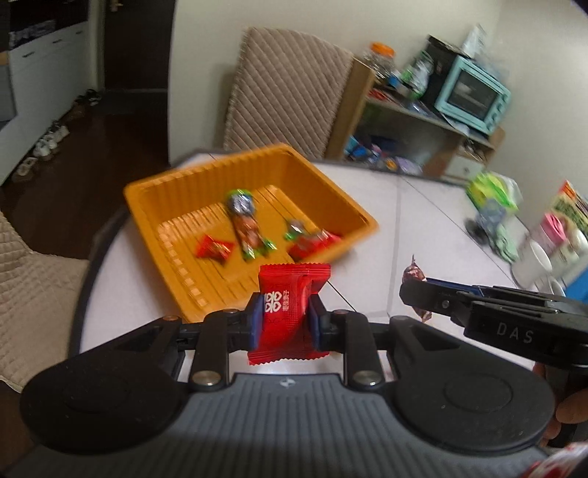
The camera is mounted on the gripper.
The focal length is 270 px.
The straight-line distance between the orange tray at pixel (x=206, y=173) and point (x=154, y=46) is 2619mm.
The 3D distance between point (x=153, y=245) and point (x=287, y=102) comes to 926mm.
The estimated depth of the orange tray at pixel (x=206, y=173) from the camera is 367mm.
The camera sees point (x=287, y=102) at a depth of 1006mm.
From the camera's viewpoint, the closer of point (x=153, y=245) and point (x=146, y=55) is point (x=153, y=245).
